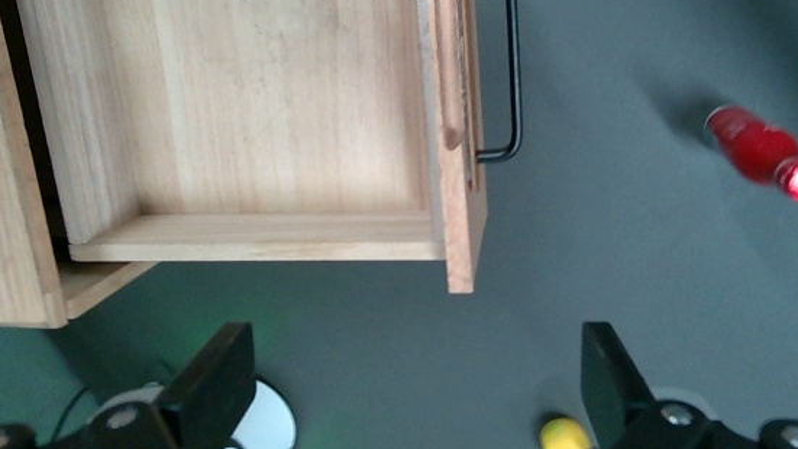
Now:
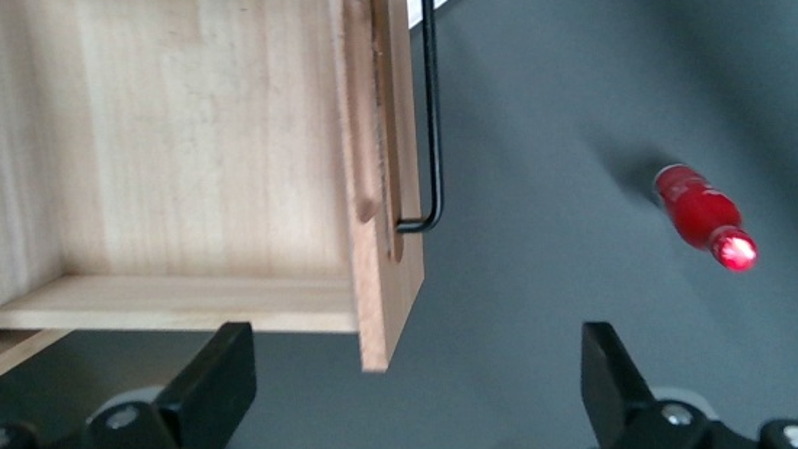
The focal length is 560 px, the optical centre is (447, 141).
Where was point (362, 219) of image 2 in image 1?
[449, 146]
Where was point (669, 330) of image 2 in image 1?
[717, 270]
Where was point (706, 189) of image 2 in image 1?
[764, 126]
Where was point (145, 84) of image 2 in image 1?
[214, 25]
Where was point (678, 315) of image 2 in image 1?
[726, 254]
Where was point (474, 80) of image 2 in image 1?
[525, 23]
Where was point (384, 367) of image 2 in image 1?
[470, 290]
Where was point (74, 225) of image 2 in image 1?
[148, 166]
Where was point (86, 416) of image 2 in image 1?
[147, 357]
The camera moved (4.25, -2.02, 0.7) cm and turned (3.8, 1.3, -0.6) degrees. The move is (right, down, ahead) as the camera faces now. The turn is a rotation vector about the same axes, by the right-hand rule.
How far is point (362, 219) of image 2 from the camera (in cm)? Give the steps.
In image 1: (449, 146)
Lens distortion: small
With the camera's turn undone = (449, 146) rotated by (-3.8, -1.3, 0.6) degrees = (436, 183)
Shift in x = 436 - 362 = 74 px
Pixels from centre = 436 - 447 = -11 px
Depth = (focal length · move right - pixels from centre · move ahead) / shift = (560 · 4.25 - (-11) · 0.7) / 74 = (2380 - (-7.7)) / 74 = 2387.7 / 74 = 32.3 cm
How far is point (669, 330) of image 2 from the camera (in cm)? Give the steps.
In image 1: (717, 270)
Lens distortion: small
With the camera's turn undone = (717, 270) rotated by (-3.8, -1.3, 0.6) degrees = (705, 311)
Shift in x = 705 - 669 = 36 px
Pixels from centre = 705 - 447 = 258 px
Depth = (focal length · move right - pixels from centre · move ahead) / shift = (560 · 4.25 - 258 · 0.7) / 36 = (2380 - 180.6) / 36 = 2199.4 / 36 = 61.1 cm
